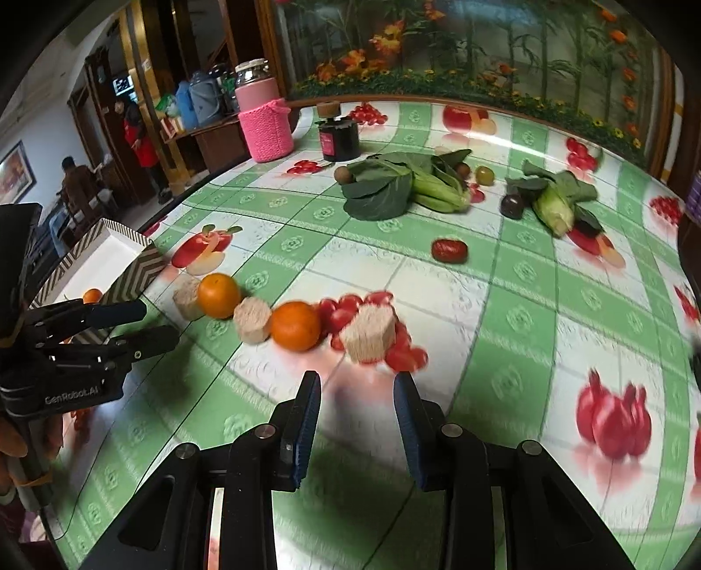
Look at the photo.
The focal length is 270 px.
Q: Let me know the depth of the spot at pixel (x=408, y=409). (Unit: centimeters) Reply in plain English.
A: The spot at pixel (x=408, y=409) lies at roughly 9.0 cm from the camera.
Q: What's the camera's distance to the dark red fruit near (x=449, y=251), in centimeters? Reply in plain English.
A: The z-distance from the camera to the dark red fruit near (x=449, y=251) is 18.8 cm.
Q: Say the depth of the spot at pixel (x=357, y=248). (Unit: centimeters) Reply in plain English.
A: The distance from the camera to the spot at pixel (x=357, y=248) is 21.9 cm.
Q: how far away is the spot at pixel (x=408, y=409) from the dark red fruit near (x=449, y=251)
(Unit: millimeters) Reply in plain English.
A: The direct distance between the dark red fruit near (x=449, y=251) and the spot at pixel (x=408, y=409) works out to 136 mm.
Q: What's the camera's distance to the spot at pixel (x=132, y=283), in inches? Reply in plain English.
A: The depth of the spot at pixel (x=132, y=283) is 8.2 in.
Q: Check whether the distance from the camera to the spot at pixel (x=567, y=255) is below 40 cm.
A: Yes.
